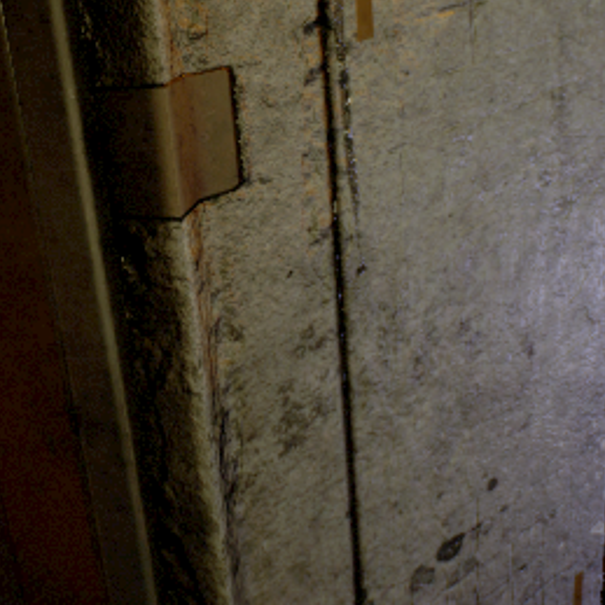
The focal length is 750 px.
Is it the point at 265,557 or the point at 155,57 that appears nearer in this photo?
the point at 155,57

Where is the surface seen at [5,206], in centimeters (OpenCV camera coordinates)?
(-43, -14, 103)

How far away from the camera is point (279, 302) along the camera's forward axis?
1277mm

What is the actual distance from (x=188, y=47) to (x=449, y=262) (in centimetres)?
73

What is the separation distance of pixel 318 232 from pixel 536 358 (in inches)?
29.7

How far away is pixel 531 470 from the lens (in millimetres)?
1961

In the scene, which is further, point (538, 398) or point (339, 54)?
point (538, 398)

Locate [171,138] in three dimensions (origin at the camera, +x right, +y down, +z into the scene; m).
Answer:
(-0.18, -0.22, 0.99)

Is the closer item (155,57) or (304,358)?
(155,57)

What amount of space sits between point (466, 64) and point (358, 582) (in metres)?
1.03

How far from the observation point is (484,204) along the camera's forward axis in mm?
1550

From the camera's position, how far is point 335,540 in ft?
5.15

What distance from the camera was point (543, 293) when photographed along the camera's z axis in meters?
1.77

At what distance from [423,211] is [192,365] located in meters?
0.55

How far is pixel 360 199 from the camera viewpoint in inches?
52.2

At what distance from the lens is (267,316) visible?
4.17ft

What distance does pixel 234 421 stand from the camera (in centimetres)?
130

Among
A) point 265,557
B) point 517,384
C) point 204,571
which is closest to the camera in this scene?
point 204,571

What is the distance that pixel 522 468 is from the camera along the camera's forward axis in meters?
1.93

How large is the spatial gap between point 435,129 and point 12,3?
797 mm

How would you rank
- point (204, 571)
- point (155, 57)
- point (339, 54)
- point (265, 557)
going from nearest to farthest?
1. point (155, 57)
2. point (339, 54)
3. point (204, 571)
4. point (265, 557)

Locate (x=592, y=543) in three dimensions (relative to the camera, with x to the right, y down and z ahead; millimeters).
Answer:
(706, 588, 2261)

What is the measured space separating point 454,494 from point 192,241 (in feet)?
3.16
